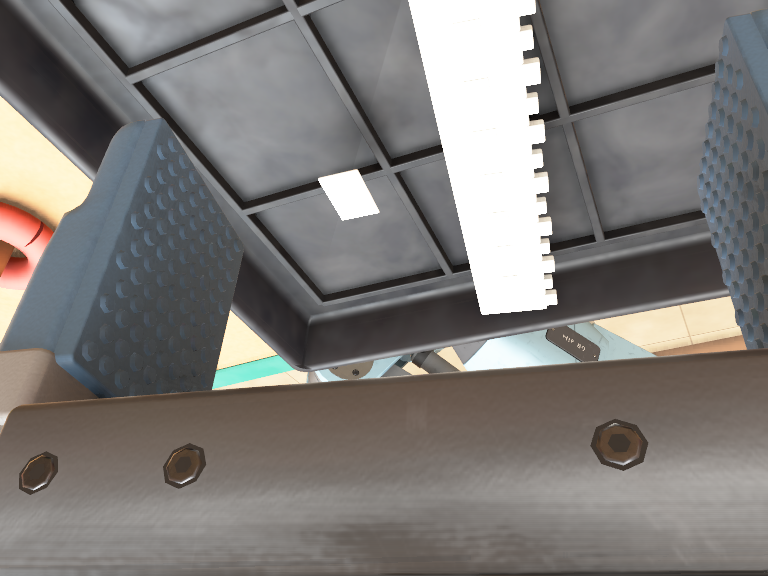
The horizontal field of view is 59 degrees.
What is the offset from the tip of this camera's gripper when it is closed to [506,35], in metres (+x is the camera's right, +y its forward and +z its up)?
(0.043, 0.169, 0.085)

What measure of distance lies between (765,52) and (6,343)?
116 millimetres

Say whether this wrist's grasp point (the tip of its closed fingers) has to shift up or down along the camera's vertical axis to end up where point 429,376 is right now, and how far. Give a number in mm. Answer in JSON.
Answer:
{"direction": "down", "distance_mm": 35}

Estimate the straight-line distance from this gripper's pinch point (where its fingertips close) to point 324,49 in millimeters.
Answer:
253

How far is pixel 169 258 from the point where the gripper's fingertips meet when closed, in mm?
53

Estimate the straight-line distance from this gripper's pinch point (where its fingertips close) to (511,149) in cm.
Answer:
23.3

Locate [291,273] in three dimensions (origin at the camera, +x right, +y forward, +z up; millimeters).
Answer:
(-70, 514, 11)

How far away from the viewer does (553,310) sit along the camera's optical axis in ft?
1.60

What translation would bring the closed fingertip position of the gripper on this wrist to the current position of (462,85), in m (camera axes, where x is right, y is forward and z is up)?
(0.027, 0.191, 0.070)

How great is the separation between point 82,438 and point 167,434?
0.035ft

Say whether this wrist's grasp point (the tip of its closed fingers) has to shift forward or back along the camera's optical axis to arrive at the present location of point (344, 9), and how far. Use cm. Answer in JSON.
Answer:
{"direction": "forward", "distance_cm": 21.8}

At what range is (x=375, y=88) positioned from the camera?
0.39m

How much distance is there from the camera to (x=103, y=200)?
0.11 meters

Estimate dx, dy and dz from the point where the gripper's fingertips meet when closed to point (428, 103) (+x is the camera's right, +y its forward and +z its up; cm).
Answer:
(1.5, 26.3, 8.1)

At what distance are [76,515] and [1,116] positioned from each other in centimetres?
43.4

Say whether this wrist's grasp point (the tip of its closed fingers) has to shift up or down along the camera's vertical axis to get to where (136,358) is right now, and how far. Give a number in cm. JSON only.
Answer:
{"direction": "down", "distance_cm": 3.7}

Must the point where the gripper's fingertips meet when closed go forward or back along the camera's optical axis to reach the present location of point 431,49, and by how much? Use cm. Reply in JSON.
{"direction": "forward", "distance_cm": 17.6}

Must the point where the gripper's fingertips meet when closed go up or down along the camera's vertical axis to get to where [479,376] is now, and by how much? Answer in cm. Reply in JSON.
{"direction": "down", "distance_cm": 3.5}

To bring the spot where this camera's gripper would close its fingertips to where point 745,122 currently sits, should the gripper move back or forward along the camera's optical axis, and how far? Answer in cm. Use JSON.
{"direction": "back", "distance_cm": 3.0}

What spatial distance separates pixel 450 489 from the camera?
0.06 m
